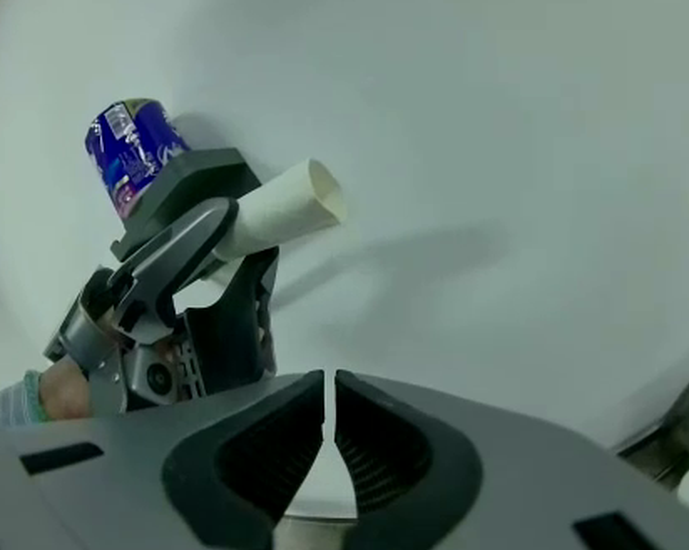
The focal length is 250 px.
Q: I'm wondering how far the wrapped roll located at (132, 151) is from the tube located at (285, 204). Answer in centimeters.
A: roughly 18.2cm
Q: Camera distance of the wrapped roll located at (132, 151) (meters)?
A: About 0.168m from the camera.
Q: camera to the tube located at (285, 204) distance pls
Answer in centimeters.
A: Depth: 12.3cm.
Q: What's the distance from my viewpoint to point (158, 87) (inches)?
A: Somewhere near 8.5in.
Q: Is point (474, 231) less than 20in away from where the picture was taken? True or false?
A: true
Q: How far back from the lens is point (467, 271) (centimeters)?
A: 26.2cm from the camera.
